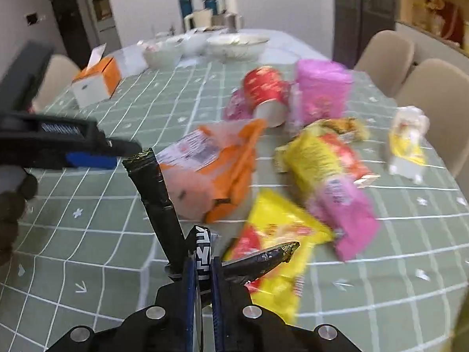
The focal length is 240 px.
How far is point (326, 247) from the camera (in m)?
0.204
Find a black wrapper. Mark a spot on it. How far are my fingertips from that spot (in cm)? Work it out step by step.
Where the fingertips would meet: at (202, 271), depth ≈ 12.9 cm
Black wrapper: at (157, 196), depth ≈ 12.0 cm
Forward = object depth - fingertip depth = 12.0 - 12.9 = -0.9 cm
Right of the fingertips ≈ -2.3 cm
Down from the fingertips ≈ -4.0 cm
Straight-line distance = √(forward² + right² + down²) = √((-0.9)² + (-2.3)² + (-4.0)²) = 4.7 cm
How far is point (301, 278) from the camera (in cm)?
19.0
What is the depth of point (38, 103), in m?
0.977
